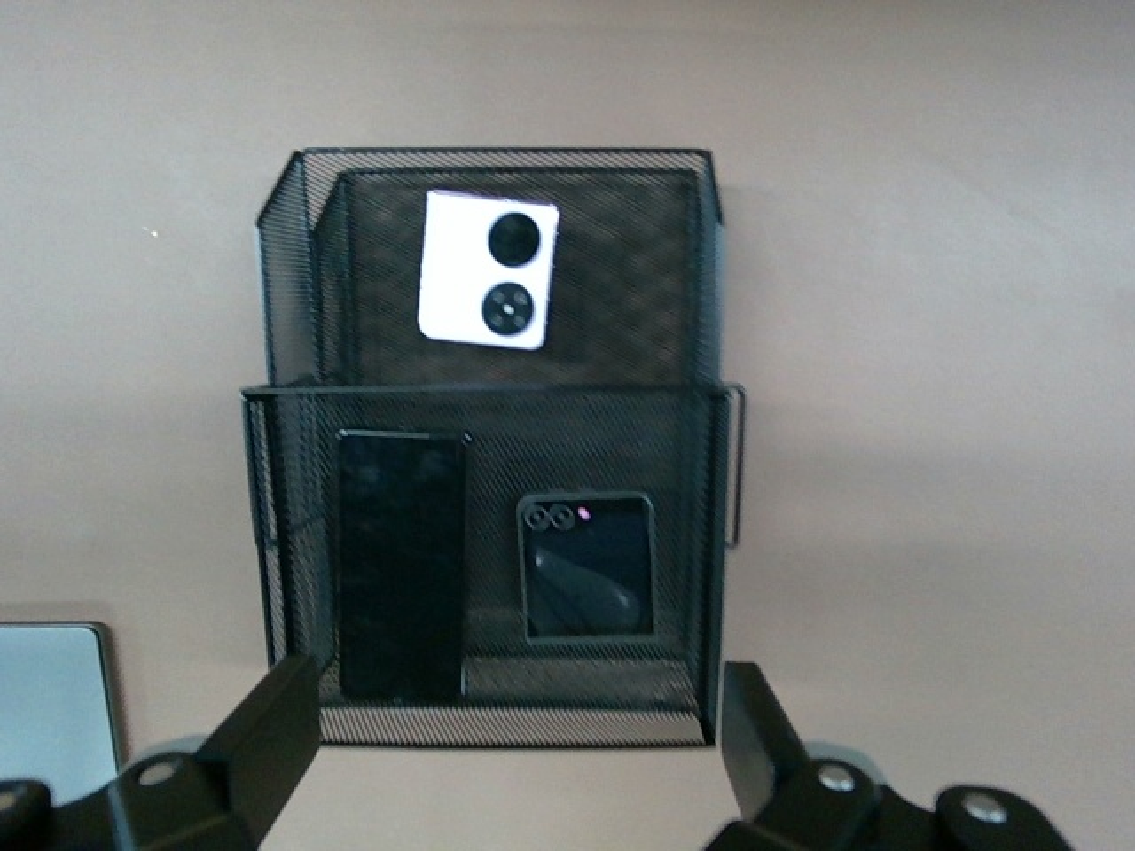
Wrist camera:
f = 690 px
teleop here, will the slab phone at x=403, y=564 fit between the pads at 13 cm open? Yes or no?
Yes

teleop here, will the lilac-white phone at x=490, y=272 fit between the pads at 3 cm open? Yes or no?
No

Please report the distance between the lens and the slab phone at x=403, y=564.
~37.1 cm

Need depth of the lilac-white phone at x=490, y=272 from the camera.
~39.9 cm

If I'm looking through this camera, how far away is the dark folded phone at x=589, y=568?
~36.8 cm

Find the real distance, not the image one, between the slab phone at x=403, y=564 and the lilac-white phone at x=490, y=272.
~17.2 cm

